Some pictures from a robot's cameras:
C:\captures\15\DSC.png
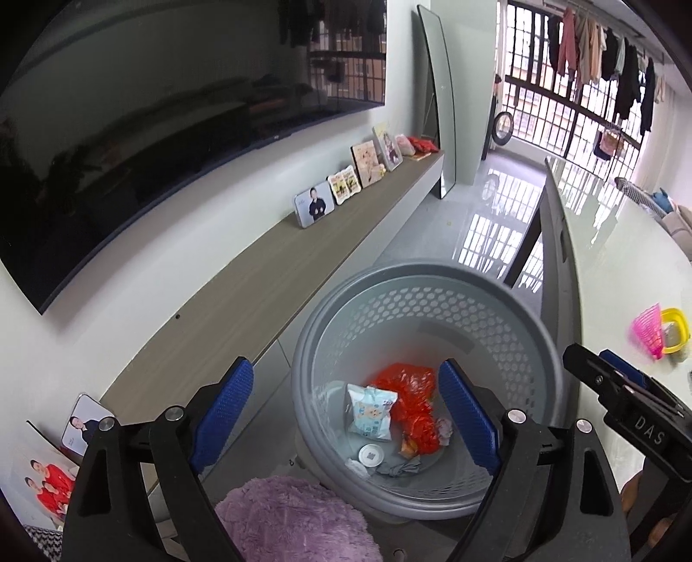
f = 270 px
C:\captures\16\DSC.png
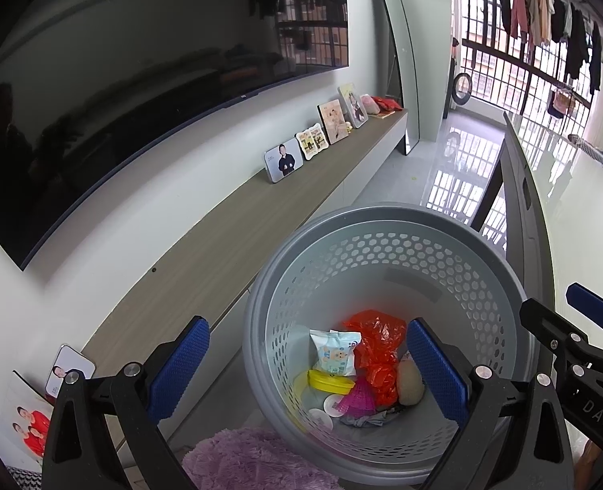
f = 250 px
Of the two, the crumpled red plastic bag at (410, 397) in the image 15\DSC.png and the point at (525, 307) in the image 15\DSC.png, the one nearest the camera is the point at (525, 307) in the image 15\DSC.png.
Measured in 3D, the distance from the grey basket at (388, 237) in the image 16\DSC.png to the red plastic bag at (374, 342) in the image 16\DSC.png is 0.16 meters.
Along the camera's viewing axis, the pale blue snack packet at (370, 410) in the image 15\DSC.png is 0.36 meters out.
